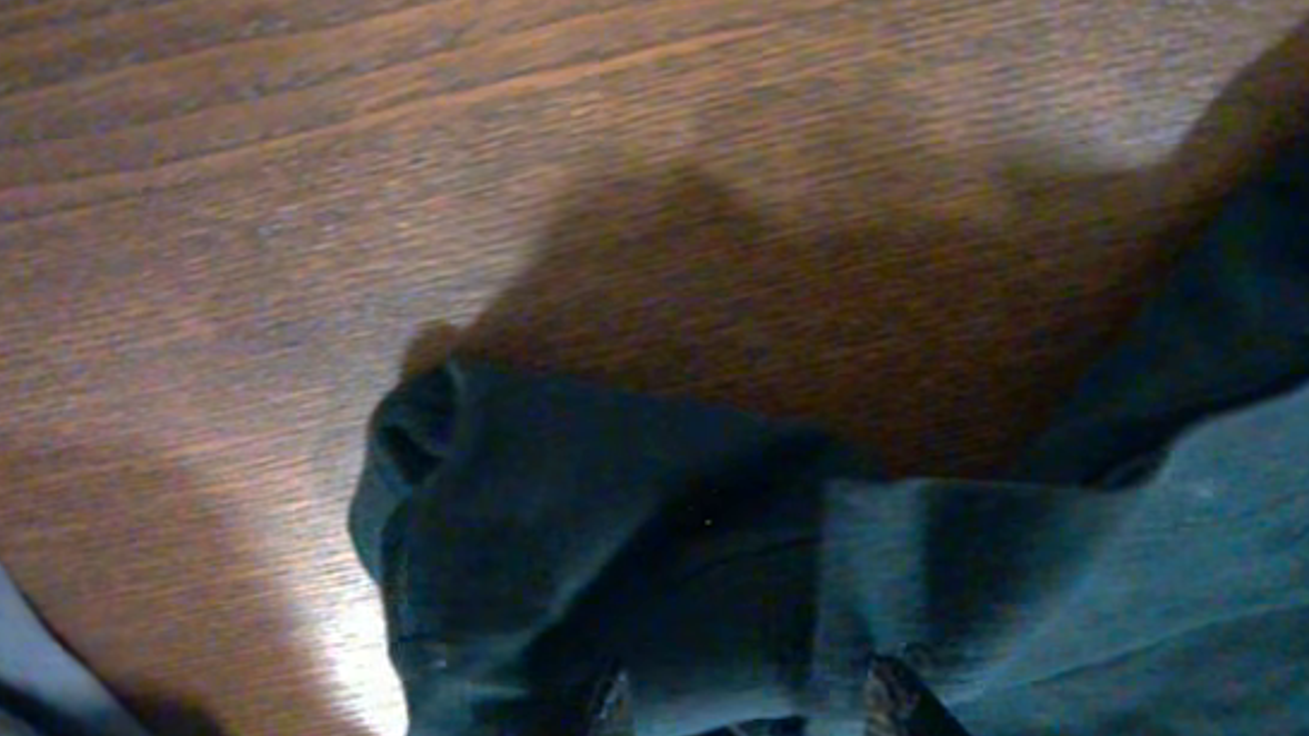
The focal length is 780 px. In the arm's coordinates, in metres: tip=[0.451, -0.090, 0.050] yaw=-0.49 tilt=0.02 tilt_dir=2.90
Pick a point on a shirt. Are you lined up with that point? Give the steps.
Shirt: pixel (703, 566)
Where the gripper would land: (755, 520)
Offset right in the image ≈ -0.008 m
Offset up in the image ≈ -0.008 m
Image right, in the arm's axes = (cos(yaw), sin(yaw)) = (cos(-0.49), sin(-0.49)) = (0.882, -0.471)
Image up, in the arm's axes = (-sin(yaw), cos(yaw)) = (0.471, 0.882)
Move = offset right × image right + offset up × image up = -0.008 × (0.882, -0.471) + (-0.008) × (0.471, 0.882) = (-0.011, -0.003) m
New position = tip + move = (0.451, -0.090) + (-0.011, -0.003) = (0.440, -0.093) m
Length of the move = √((-0.011)² + (-0.003)²) = 0.011 m
Lined up (within 0.02 m)? 0.011 < 0.02, so yes
